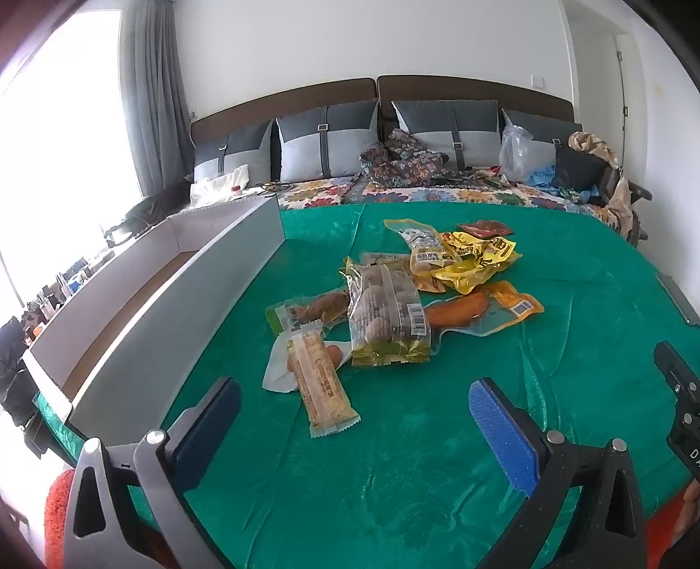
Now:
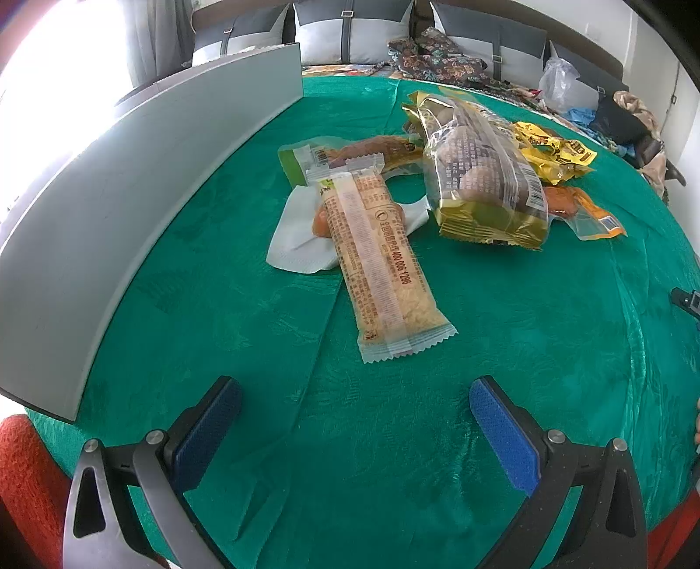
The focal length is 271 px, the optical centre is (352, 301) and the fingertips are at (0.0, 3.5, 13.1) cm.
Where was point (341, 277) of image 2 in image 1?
[301, 395]
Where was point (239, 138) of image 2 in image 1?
[240, 289]
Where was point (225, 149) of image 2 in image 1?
[230, 300]
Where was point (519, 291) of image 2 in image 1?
[414, 389]
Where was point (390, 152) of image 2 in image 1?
[335, 305]
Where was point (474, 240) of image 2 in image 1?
[379, 365]
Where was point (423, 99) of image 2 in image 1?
[349, 267]
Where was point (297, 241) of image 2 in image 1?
[279, 374]
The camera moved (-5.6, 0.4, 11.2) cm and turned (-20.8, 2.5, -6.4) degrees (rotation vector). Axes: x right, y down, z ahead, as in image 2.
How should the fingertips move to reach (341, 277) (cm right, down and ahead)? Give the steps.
Match in image 1: (301, 395)
Lens distortion: too large to triangulate
Estimated depth ≈ 14.1 cm
Right of the camera = (x - centre x) · depth / focal length = (341 - 352) · 14.1 / 271 = -0.6 cm
Down from the camera = (y - centre y) · depth / focal length = (277 - 301) · 14.1 / 271 = -1.2 cm
Offset = (right, down, depth) - fingertips = (-0.6, -1.2, 14.1) - (0.0, 3.5, 13.1) = (-0.6, -4.7, 1.0) cm
Would the fingertips close on that exact spot? no
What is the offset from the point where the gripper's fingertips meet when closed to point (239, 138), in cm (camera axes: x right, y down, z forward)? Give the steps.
Match in image 1: (240, 289)
Lens distortion: too large to triangulate
Estimated depth ≈ 22.7 cm
Right of the camera ≈ -11.7 cm
Down from the camera ≈ -16.9 cm
Offset = (right, down, depth) - fingertips = (-11.7, -16.9, 22.7) - (0.0, 3.5, 13.1) = (-11.7, -20.4, 9.6) cm
Would the fingertips close on that exact spot? no
